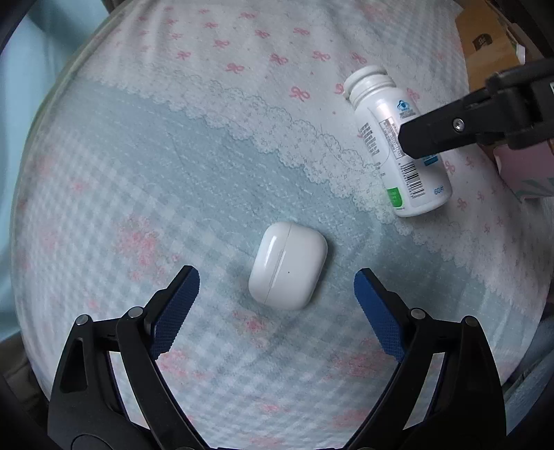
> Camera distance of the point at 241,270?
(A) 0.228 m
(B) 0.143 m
B
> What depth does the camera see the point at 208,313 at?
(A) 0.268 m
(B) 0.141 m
B
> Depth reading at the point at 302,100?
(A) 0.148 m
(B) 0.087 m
A
